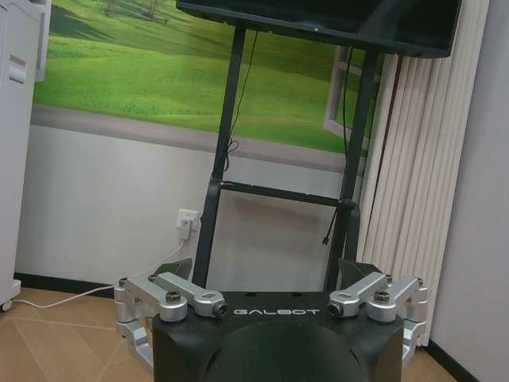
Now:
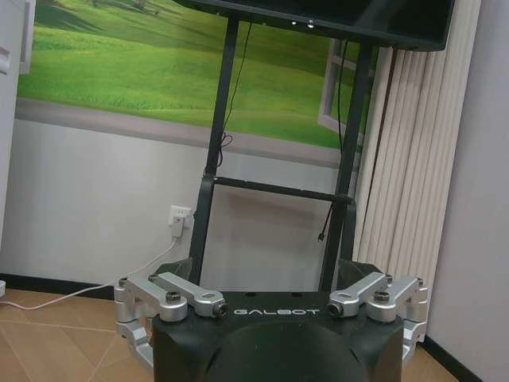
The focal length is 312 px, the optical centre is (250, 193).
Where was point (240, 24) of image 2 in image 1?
[247, 32]
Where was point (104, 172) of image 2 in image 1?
[114, 175]
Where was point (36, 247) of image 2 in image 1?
[49, 248]
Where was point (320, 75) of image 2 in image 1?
[325, 80]
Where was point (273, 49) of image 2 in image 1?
[279, 56]
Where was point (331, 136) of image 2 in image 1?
[336, 141]
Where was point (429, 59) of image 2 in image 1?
[434, 65]
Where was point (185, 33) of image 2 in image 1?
[194, 41]
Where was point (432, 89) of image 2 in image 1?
[437, 95]
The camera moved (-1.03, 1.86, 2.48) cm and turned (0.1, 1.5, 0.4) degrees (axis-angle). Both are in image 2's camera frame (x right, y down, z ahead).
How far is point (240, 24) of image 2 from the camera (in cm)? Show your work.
Match in image 1: (247, 32)
Lens distortion: small
With the camera's turn undone = (247, 32) rotated by (-0.1, -1.5, -0.4) degrees = (238, 33)
Shift in y = 33 - 24 = 9 px, too small to triangulate
Depth by eye: about 124.6 cm
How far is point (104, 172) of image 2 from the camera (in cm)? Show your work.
Match in image 1: (114, 175)
Lens distortion: small
With the camera's turn undone = (114, 175) rotated by (-0.1, -1.5, -0.4) degrees = (104, 176)
Shift in y = 176 - 172 = 4 px, too small to triangulate
Depth by eye: about 126.1 cm
